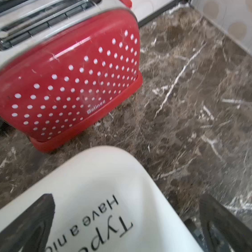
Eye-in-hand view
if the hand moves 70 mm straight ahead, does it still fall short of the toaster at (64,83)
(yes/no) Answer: Yes.
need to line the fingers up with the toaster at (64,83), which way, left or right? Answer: left
